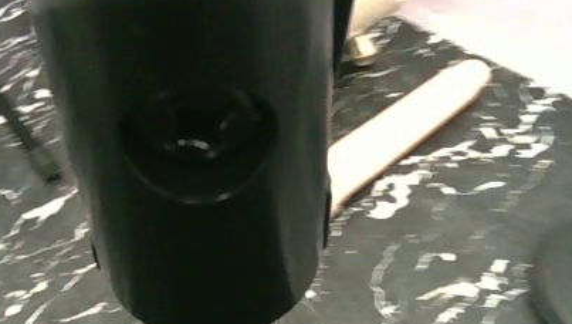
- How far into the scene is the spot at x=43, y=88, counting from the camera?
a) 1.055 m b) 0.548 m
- b)
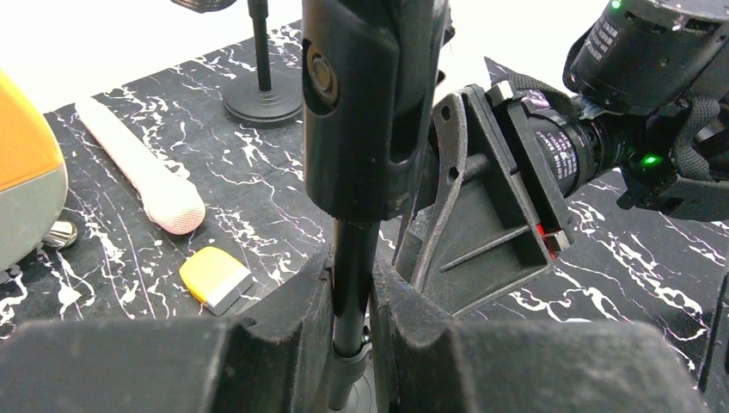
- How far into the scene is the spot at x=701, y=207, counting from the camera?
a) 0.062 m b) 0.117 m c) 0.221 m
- c)
